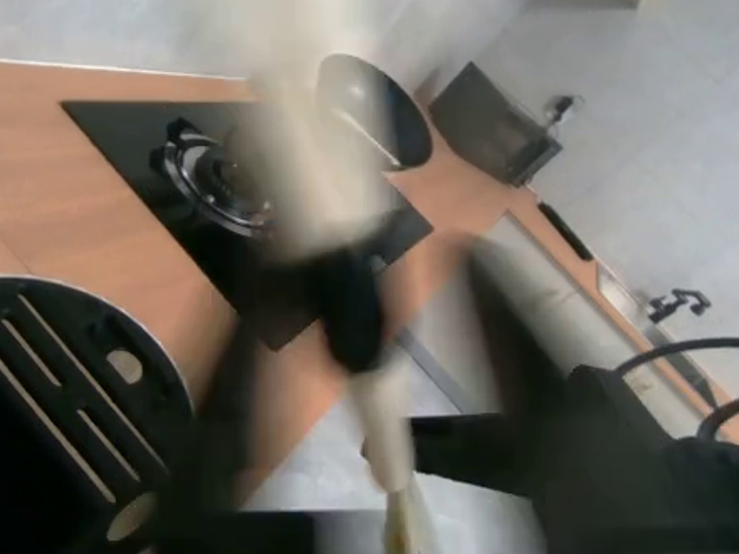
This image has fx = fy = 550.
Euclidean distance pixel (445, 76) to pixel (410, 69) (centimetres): 33
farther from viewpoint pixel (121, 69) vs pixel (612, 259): pixel (612, 259)
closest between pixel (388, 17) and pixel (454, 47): pixel (388, 17)
